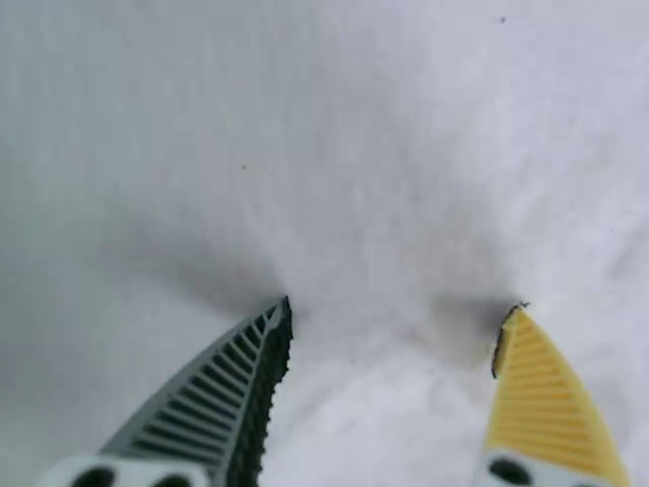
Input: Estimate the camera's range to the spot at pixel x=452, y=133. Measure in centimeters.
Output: 10.8 cm.
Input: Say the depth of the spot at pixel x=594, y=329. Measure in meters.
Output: 0.124 m.
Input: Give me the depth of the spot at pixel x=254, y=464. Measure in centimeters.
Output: 9.0 cm.
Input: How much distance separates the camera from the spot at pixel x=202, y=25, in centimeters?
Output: 10.2 cm.
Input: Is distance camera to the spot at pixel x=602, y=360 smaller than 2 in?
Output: No.
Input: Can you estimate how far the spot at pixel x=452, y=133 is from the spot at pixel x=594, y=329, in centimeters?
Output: 6.6 cm.
